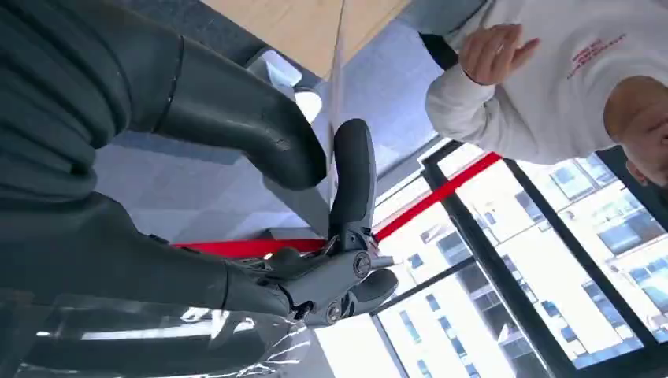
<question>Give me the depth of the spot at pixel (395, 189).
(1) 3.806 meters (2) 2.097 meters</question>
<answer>1</answer>
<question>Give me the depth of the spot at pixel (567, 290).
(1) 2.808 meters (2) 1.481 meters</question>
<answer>1</answer>
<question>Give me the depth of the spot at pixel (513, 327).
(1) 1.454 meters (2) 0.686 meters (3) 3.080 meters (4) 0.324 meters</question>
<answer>3</answer>
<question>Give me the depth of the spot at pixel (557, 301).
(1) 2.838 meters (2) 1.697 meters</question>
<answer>1</answer>
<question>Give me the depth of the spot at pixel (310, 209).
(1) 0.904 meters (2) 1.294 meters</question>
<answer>2</answer>
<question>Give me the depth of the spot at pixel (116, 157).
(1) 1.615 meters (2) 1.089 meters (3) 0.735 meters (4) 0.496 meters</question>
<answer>1</answer>
